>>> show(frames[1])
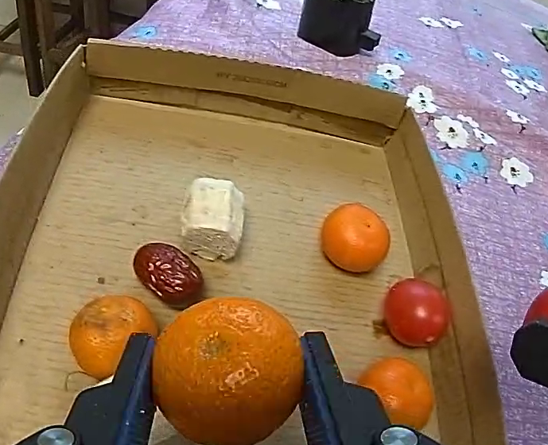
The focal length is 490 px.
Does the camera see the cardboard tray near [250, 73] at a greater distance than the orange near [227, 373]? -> yes
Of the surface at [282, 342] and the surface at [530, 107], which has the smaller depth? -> the surface at [282, 342]
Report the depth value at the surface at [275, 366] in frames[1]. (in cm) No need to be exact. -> 10 cm
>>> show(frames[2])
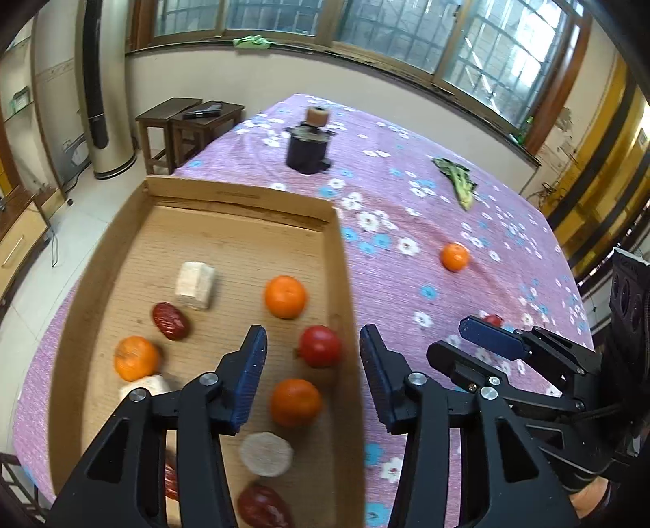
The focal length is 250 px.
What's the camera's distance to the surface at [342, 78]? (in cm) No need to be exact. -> 100 cm
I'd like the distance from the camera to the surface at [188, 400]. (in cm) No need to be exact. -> 6 cm
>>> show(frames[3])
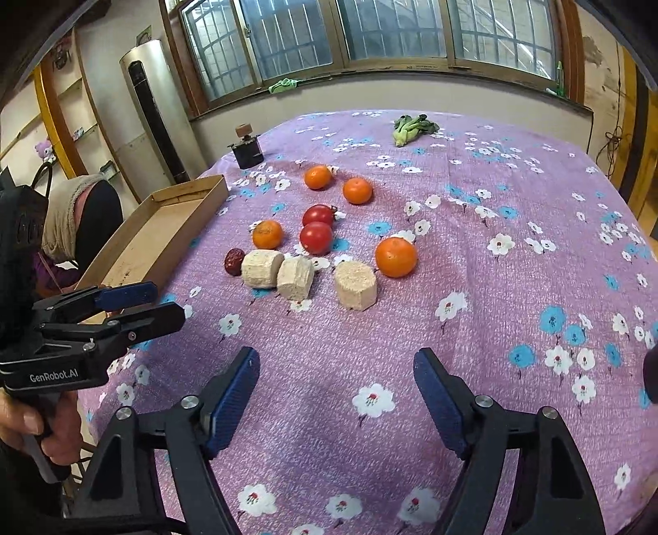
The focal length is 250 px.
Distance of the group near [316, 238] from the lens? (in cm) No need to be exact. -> 23 cm
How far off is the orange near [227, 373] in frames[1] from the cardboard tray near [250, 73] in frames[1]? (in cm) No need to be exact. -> 21 cm
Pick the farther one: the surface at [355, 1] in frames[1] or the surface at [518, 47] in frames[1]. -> the surface at [518, 47] in frames[1]
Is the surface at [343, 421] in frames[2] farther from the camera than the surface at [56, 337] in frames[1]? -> no
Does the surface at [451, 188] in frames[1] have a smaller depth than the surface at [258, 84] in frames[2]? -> yes
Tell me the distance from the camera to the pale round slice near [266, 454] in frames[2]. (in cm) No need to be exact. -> 12 cm
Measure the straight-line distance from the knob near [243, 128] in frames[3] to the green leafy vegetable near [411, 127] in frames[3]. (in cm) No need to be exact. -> 33 cm
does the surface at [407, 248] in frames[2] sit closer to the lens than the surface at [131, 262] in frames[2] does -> no
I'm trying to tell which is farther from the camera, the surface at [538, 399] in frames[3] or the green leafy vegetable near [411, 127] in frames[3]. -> the green leafy vegetable near [411, 127] in frames[3]
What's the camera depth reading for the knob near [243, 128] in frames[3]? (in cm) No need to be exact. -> 42 cm
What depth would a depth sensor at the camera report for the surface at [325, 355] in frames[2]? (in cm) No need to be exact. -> 17 cm
